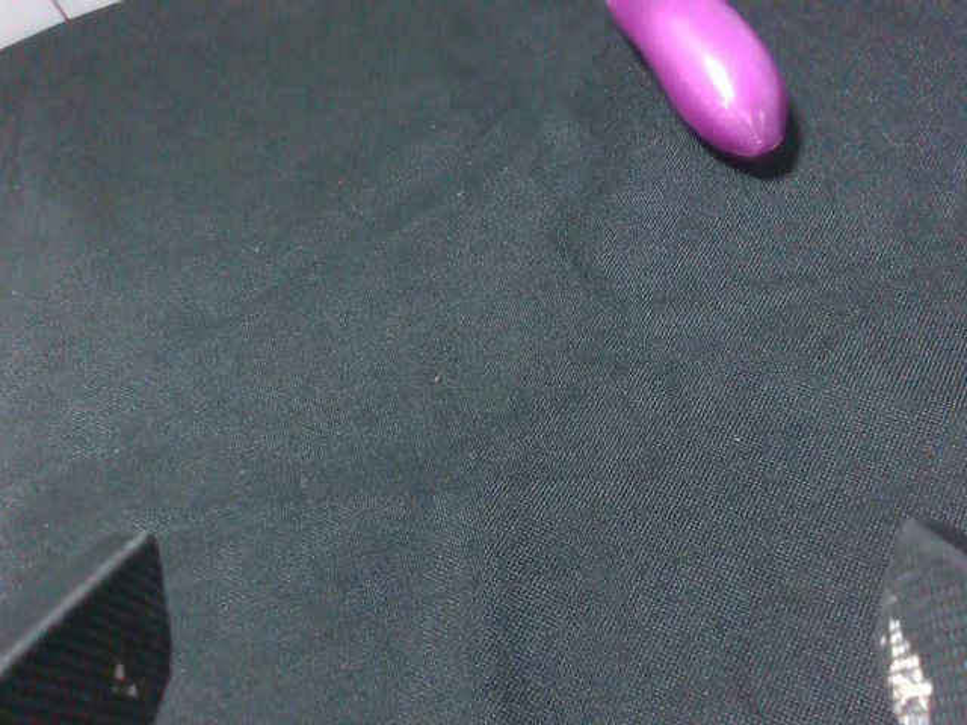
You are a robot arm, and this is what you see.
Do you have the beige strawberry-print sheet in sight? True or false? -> false
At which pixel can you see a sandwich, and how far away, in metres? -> I can't answer that: there isn't a sandwich in the photo.
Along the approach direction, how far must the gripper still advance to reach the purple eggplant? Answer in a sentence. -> Looking down the gripper's axis, the fingertips are behind the purple eggplant by 0.356 m.
